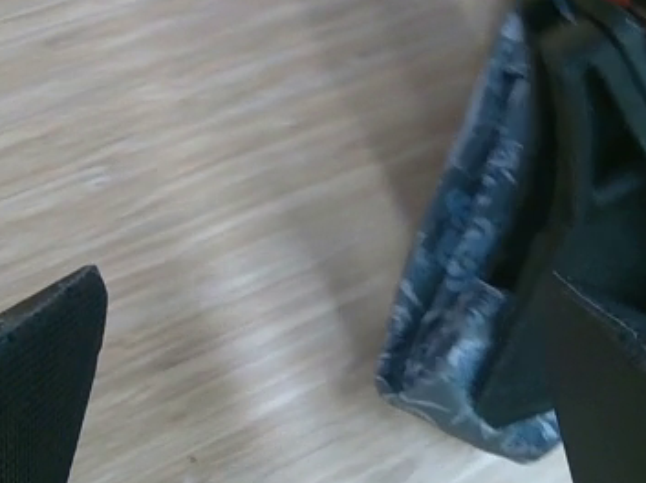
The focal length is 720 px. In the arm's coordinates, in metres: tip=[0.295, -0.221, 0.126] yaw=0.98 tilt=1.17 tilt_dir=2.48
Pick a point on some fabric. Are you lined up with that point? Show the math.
Fabric: pixel (443, 319)
Spot straight below the gripper: (274, 338)
Error right in the picture: about 0.051 m
Error up in the picture: about 0.004 m
Picture right, in the arm's axes = (cos(yaw), sin(yaw)) = (cos(0.98), sin(0.98)) = (0.557, 0.830)
Picture up, in the arm's axes = (-sin(yaw), cos(yaw)) = (-0.830, 0.557)
Move = error right * picture right + error up * picture up = 0.051 * (0.557, 0.830) + 0.004 * (-0.830, 0.557) = (0.025, 0.045) m
Goal = tip + move = (0.295, -0.221) + (0.025, 0.045) = (0.320, -0.176) m
Length of the move = sqrt(0.025^2 + 0.045^2) = 0.051 m
Lined up (within 0.02 m)? 0.051 >= 0.02, so no
